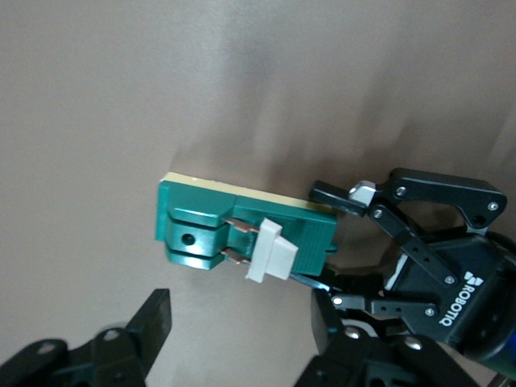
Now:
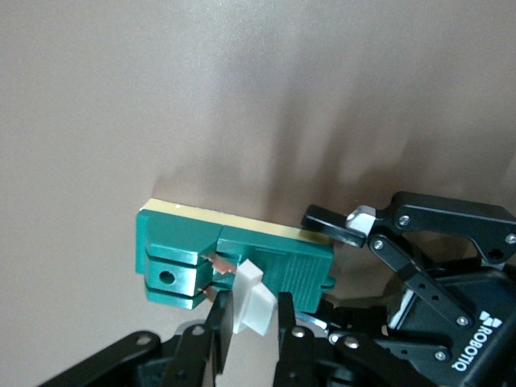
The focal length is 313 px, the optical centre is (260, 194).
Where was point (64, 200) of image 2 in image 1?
[87, 173]
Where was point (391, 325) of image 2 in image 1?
[387, 287]
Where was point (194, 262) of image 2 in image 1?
[215, 224]
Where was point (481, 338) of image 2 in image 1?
[465, 295]
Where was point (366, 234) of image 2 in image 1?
[367, 204]
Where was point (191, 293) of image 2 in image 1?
[210, 254]
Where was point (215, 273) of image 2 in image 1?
[232, 237]
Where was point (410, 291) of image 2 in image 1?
[405, 255]
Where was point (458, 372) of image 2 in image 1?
[444, 327]
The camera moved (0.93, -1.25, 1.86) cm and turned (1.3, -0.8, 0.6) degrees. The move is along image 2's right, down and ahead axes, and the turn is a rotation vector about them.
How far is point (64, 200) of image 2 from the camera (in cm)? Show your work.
In image 1: (87, 173)
Lens distortion: small
Without the rotation = (87, 173) rotated by (-1.3, 0.8, -0.6) degrees = (93, 182)
Parallax in x = 93 − 64 = 29 px
Pixels from centre = 93 − 260 = -167 px
Depth = (focal length × move right − pixels from centre × move ahead) ÷ parallax = (313 × 0.93 − (-167) × 1.86) ÷ 29 = (291.09 − (-310.62)) ÷ 29 = 601.71 ÷ 29 = 20.7 cm
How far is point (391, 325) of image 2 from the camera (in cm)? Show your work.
In image 1: (387, 287)
Lens distortion: small
Without the rotation = (387, 287) rotated by (-1.3, 0.8, -0.6) degrees = (394, 294)
Parallax in y = 294 − 325 = -31 px
Pixels from centre = 294 − 194 = 100 px
Depth = (focal length × move down − pixels from centre × move ahead) ÷ parallax = (313 × (-1.25) − 100 × 1.86) ÷ (-31) = (-391.25 − 186) ÷ (-31) = -577.25 ÷ (-31) = 18.6 cm
